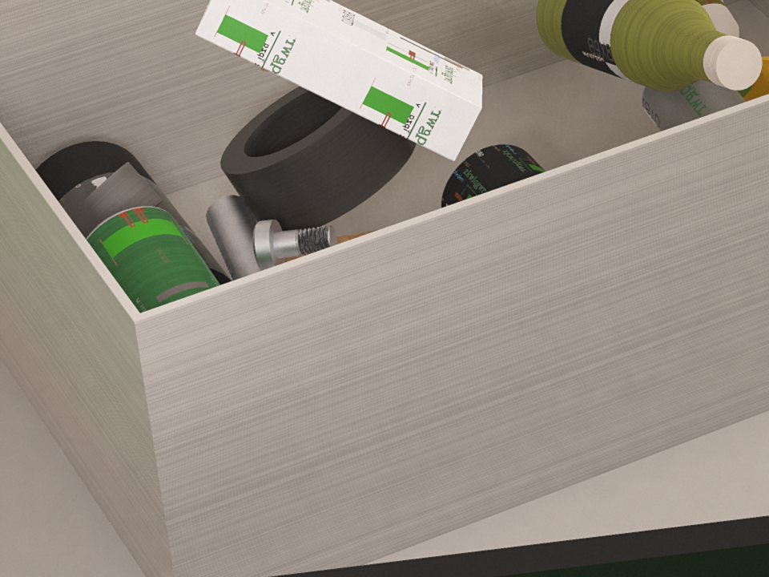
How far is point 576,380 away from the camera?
6.546 ft

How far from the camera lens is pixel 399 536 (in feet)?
6.556

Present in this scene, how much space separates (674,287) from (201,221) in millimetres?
403

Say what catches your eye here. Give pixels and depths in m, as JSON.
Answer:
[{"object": "cylinder", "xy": [121, 193], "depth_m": 2.087}, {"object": "bottle", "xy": [648, 42], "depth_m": 2.108}]

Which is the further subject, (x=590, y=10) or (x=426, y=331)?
(x=590, y=10)

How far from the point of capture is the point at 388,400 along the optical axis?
76.37 inches

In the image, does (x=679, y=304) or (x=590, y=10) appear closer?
(x=679, y=304)

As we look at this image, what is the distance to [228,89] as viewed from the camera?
2279 mm

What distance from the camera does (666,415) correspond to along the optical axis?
2042 mm

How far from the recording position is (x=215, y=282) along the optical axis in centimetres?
199.2

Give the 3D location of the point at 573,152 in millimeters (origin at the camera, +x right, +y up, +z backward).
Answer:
(124, 89, -2302)

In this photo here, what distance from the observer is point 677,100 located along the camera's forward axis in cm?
217.7

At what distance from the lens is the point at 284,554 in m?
1.966

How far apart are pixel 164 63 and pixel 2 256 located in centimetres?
22.5

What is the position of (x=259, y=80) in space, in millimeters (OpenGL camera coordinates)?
(-81, 136, -2286)

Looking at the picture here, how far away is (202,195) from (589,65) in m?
0.277

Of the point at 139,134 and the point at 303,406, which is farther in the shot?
the point at 139,134

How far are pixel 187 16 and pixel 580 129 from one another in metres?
0.279
